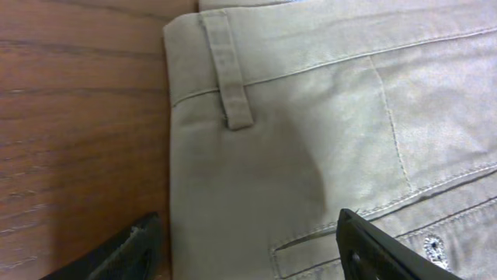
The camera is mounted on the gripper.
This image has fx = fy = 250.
Q: Gripper needs to go left or right to reach the grey garment at x=359, y=77?
A: Right
Q: How far away along the pointing direction is the grey garment at x=359, y=77 from the gripper fingertips?
A: 4.8 cm
Q: My camera shows the grey garment at x=359, y=77; should I move up or down in this frame to point straight at it?
A: Up
